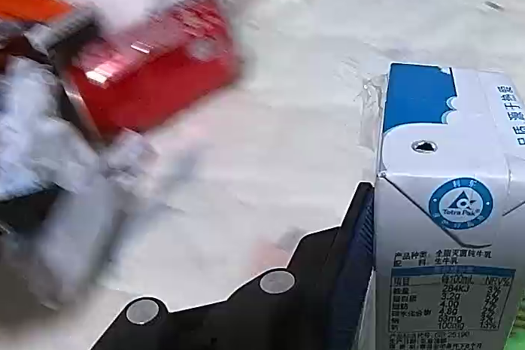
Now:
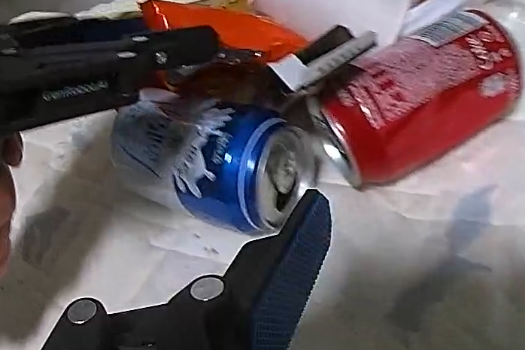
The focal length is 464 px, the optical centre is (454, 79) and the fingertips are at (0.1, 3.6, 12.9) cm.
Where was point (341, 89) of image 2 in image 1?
[74, 57]
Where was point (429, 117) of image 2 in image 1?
[148, 81]
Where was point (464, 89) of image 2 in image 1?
[179, 55]
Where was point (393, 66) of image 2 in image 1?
[120, 38]
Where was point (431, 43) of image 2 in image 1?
[157, 18]
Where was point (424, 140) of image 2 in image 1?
[148, 103]
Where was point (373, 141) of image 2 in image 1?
[99, 103]
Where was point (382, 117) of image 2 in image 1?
[107, 80]
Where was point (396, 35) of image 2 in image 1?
[140, 14]
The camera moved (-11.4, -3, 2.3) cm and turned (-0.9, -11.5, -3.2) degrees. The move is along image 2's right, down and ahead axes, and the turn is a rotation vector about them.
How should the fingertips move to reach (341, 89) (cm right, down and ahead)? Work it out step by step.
In image 1: (74, 57)
Lens distortion: too large to triangulate
Depth ≈ 21.7 cm
Right of the camera = (x - centre x) · depth / focal length = (341 - 454) · 21.7 / 464 = -5.3 cm
Down from the camera = (y - centre y) · depth / focal length = (89 - 79) · 21.7 / 464 = 0.5 cm
From the fingertips = (right, down, depth) - fingertips = (-5.3, 0.5, 21.7) - (0.1, 3.6, 12.9) = (-5.4, -3.1, 8.8) cm
Would the fingertips close on that exact spot? no
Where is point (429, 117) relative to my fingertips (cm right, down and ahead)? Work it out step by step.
In image 1: (148, 81)
Lens distortion: too large to triangulate
Depth ≈ 22.8 cm
Right of the camera = (x - centre x) · depth / focal length = (429 - 454) · 22.8 / 464 = -1.2 cm
Down from the camera = (y - centre y) · depth / focal length = (117 - 79) · 22.8 / 464 = 1.9 cm
From the fingertips = (right, down, depth) - fingertips = (-1.2, 1.9, 22.8) - (0.1, 3.6, 12.9) = (-1.3, -1.7, 9.9) cm
Would the fingertips close on that exact spot? no
